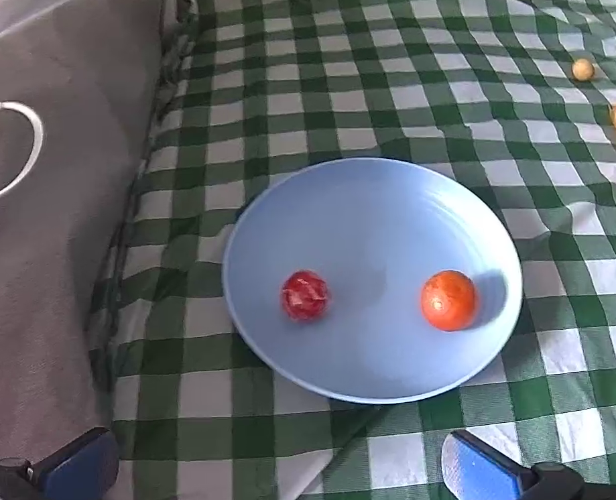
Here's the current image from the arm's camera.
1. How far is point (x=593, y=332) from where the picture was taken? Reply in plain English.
I'd estimate 0.303m.
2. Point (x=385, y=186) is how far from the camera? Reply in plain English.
Maybe 0.375m.
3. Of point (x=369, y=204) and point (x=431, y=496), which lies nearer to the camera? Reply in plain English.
Point (x=431, y=496) is closest.
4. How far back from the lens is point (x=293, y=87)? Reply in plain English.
Estimated at 0.488m.
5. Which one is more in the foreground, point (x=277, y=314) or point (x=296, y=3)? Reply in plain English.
The nearer one is point (x=277, y=314).
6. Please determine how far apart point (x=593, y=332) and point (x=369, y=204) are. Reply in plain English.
I get 0.188m.
